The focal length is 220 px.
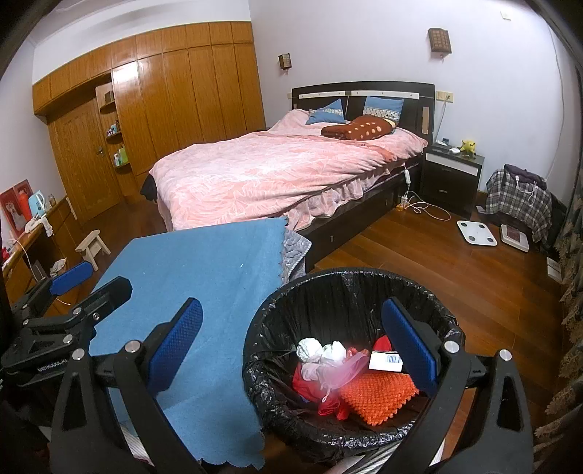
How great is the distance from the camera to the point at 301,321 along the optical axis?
1.372ft

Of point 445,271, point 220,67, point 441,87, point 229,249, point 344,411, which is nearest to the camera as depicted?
point 344,411

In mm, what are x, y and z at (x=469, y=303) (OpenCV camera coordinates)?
(873, 315, 816)

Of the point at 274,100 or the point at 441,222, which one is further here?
the point at 274,100

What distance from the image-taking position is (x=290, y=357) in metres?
0.39

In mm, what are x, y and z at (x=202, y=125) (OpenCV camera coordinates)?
(-1338, -1702, 2829)

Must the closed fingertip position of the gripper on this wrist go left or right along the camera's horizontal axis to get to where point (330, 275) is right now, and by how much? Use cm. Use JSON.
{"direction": "right", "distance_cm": 7.3}

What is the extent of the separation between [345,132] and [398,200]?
668 mm

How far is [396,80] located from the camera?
1566mm

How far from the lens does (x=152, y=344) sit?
0.07 m

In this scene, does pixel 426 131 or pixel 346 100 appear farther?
pixel 346 100

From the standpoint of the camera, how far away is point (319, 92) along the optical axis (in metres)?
2.30

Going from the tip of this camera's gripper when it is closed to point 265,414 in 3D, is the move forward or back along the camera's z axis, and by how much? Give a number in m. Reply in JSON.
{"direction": "forward", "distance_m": 0.083}

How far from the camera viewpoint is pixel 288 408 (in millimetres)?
224

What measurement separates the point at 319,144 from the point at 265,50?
2688 millimetres

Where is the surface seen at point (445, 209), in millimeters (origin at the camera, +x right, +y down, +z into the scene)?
(1240, -247, 1501)

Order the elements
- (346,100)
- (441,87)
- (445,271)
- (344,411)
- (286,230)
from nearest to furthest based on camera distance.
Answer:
(344,411)
(286,230)
(445,271)
(441,87)
(346,100)

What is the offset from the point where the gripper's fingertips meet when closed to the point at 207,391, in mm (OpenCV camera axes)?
(-131, 194, 136)

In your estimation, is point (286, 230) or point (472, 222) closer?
point (286, 230)

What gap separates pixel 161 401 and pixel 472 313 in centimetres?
119.2

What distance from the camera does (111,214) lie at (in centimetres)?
249.4

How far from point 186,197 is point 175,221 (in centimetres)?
11.9

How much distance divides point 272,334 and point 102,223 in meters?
3.30

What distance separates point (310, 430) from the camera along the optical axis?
18.8 cm

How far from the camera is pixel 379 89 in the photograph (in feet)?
5.66

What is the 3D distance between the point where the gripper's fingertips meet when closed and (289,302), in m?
0.28

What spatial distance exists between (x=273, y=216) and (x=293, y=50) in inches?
109.97
